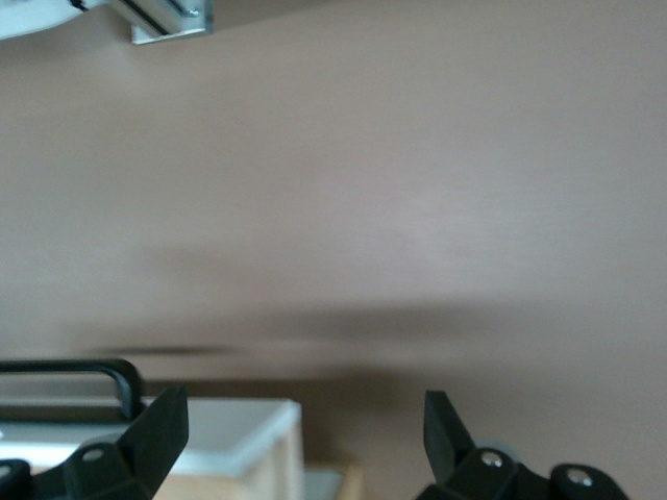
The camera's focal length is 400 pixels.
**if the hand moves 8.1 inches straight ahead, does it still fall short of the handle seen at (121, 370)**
no

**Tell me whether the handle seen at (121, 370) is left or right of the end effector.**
left

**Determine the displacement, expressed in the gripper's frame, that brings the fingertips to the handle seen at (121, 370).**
left: 5.6 inches, down: 1.6 inches, forward: 4.8 inches

